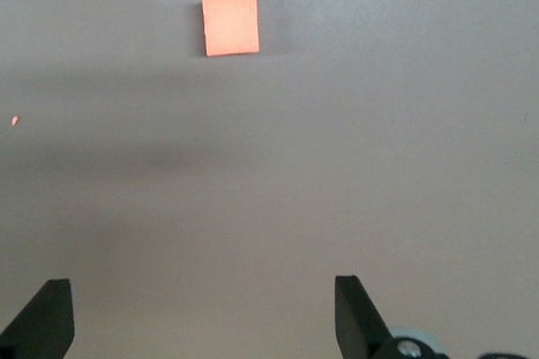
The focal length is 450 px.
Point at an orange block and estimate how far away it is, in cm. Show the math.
Pixel: (229, 15)
Opposite edges: (205, 27), (257, 23)
Apparent span = √((257 - 205)² + (27 - 23)²) = 52 px
True span ≈ 5.7 cm
Depth = focal length · true span / apparent span = 450 · 5.7 / 52 = 49.3 cm
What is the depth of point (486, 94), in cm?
56.1
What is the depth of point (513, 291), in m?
0.619
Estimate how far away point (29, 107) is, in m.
0.573
